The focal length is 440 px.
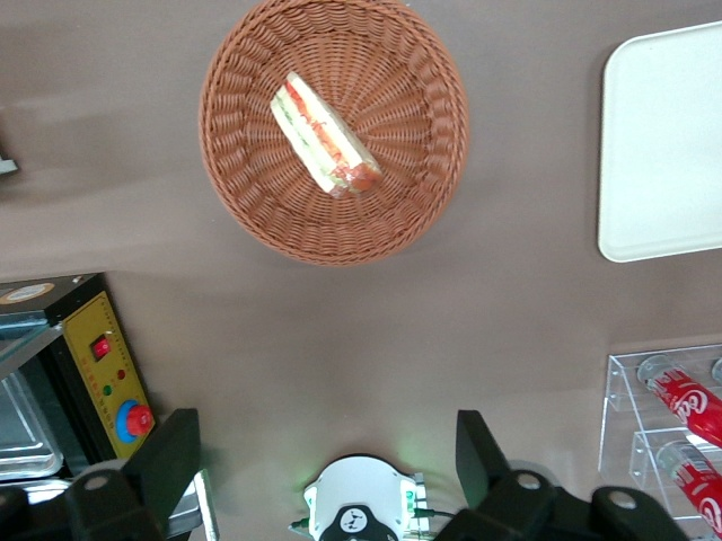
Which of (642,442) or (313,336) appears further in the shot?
(642,442)

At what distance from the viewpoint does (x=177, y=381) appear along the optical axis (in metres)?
0.665

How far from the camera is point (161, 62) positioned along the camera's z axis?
0.497 m

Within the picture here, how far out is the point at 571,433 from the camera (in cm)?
69.6

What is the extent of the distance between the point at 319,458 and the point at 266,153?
491 millimetres

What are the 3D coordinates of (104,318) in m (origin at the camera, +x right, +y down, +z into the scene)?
(-0.347, 0.056, 0.581)

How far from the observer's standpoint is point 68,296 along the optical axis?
1.704 ft

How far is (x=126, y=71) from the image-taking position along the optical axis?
0.501m

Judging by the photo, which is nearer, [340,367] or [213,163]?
[213,163]

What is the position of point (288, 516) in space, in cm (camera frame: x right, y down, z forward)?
(-13.5, 42.9, 77.5)

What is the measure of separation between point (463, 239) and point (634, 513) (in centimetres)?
49.7

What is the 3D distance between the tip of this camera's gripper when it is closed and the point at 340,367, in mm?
497

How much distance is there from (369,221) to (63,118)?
0.387 metres

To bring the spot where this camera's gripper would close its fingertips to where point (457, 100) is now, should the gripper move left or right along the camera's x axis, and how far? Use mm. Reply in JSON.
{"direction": "right", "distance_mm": 109}

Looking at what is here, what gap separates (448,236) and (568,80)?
22.4 centimetres

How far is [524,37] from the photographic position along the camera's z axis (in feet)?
1.585

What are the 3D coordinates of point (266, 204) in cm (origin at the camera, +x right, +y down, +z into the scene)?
(-12.0, -8.8, 53.8)

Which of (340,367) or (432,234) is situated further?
(340,367)

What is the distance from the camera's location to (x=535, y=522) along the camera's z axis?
90 mm

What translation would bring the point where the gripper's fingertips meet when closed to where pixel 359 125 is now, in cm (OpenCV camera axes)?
(0.6, -22.7, 34.3)

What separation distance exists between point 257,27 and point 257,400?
0.508 metres

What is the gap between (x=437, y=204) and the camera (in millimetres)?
499

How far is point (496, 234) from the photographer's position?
0.571 meters

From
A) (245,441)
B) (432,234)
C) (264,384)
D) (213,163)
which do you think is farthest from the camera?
(245,441)

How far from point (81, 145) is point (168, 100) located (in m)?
0.127

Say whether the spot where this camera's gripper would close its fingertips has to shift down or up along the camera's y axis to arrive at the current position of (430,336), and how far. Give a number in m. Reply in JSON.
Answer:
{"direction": "down", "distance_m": 0.034}

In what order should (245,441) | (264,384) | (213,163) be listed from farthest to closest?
(245,441) > (264,384) > (213,163)
